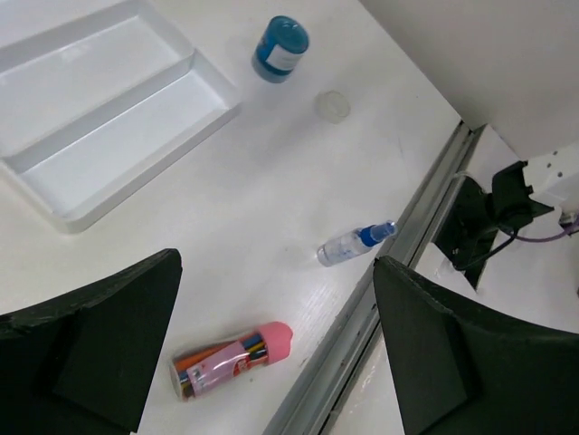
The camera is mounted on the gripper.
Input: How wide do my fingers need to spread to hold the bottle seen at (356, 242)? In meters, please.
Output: Somewhere near 0.029 m.
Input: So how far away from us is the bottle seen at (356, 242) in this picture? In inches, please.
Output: Roughly 16.4 in.
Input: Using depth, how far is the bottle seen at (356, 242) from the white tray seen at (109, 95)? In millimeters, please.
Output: roughly 341 mm
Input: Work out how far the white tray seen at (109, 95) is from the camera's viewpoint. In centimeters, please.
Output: It's about 42.0 cm away.
